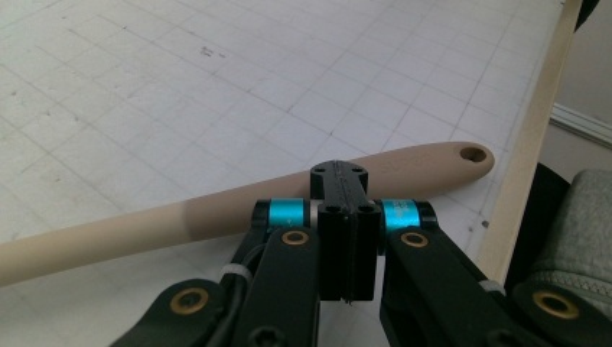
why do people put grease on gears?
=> it cuts down friction and wear so the gears run smoothly and last longer.
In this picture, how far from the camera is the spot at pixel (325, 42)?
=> approximately 0.183 meters
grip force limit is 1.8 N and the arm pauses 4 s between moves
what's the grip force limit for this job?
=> 1.8 N
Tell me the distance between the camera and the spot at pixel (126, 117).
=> approximately 0.147 meters
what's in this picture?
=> a black gripper with bright blue parts is at a long beige and tan handle with a hole in its end, over a white surface marked with grid lines.
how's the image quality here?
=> a bit soft and grainy
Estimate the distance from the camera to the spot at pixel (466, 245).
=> approximately 0.119 meters
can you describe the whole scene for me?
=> a black gripper with blue metallic parts reaches in from the bottom, with its jaws at a long tan and beige handle. the handle lies across a pale surface with a faint grid and a few small marks. a light-coloured edge strip runs down the right side, with some grey fabric beyond it.
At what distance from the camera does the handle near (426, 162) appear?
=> approximately 0.110 meters
